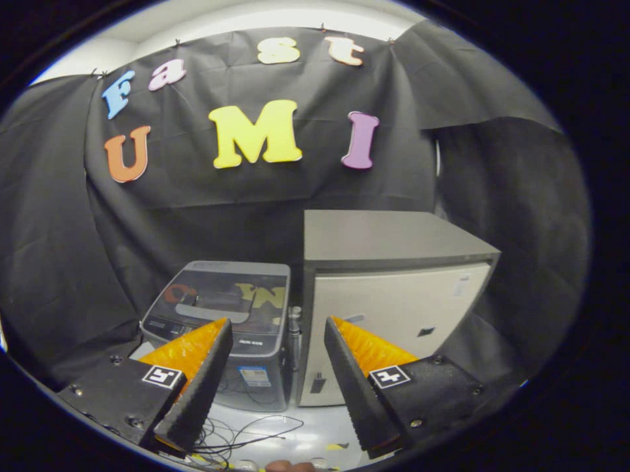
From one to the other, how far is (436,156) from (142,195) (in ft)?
4.571

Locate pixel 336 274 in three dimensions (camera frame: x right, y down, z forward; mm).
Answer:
(32, 61, 296)

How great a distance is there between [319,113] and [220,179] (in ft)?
1.709

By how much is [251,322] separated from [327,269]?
29.6 centimetres

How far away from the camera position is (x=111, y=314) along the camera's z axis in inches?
29.17

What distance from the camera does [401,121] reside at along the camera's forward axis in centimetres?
77.9

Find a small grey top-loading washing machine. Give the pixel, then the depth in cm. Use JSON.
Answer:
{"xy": [221, 311], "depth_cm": 49.4}

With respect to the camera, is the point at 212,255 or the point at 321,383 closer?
the point at 321,383

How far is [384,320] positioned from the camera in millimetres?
337

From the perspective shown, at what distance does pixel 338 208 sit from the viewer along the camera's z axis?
0.942 metres

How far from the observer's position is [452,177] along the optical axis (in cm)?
74.6

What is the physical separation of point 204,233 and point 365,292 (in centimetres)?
84.5

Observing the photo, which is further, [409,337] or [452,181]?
[452,181]

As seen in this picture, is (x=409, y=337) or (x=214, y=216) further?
(x=214, y=216)

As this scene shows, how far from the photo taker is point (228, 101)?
66.2 centimetres

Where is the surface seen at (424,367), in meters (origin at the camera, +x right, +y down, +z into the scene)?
(0.055, 0.067, 0.072)

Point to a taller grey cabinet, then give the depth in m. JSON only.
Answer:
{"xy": [390, 288], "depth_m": 0.309}

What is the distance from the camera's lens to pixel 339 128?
777 millimetres

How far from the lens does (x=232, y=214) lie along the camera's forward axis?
0.885 m
